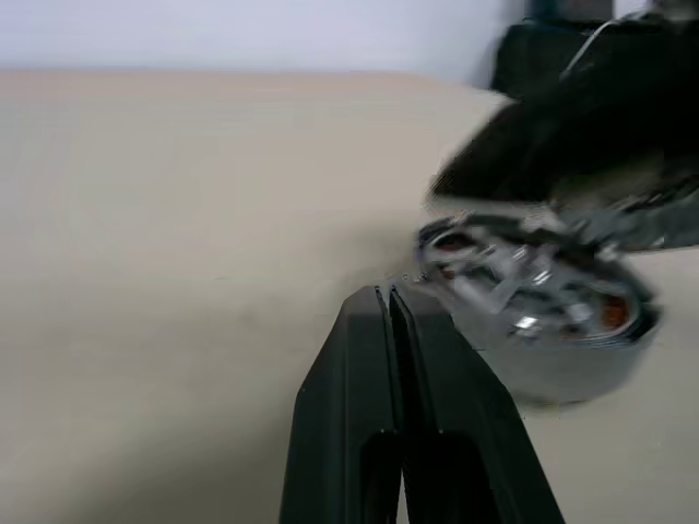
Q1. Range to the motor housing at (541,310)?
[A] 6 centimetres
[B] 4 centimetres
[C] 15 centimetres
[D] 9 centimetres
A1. [C]

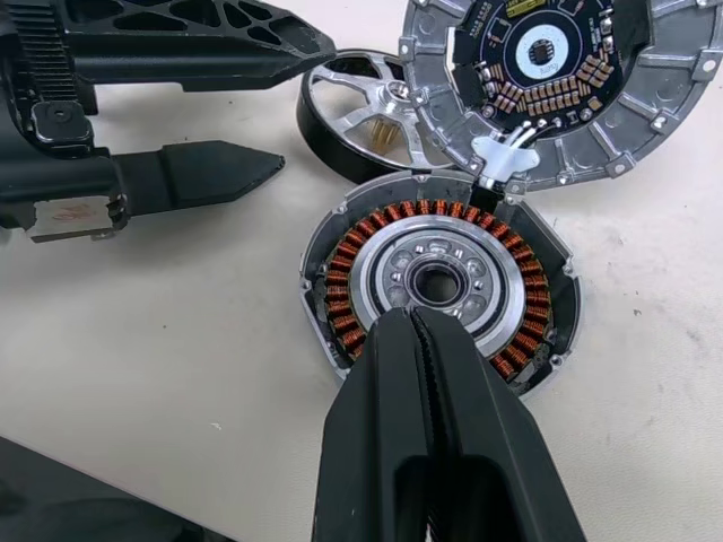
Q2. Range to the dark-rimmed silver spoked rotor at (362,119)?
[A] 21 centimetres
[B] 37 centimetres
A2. [A]

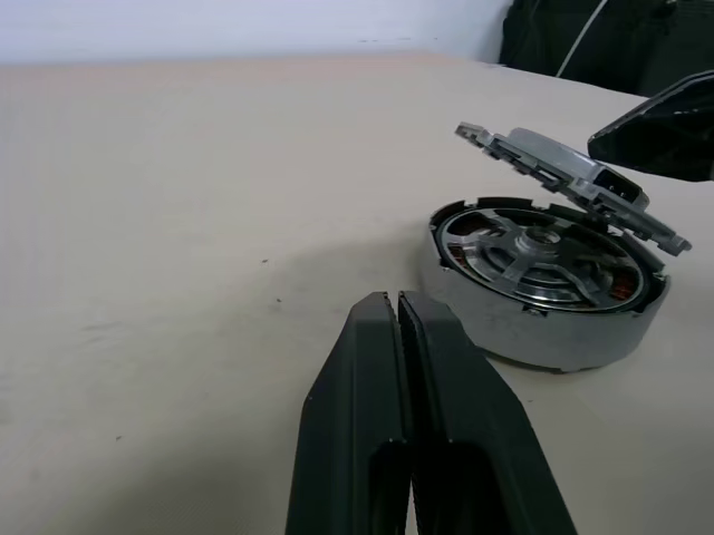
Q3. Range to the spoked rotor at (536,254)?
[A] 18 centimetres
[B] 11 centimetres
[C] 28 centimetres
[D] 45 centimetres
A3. [A]

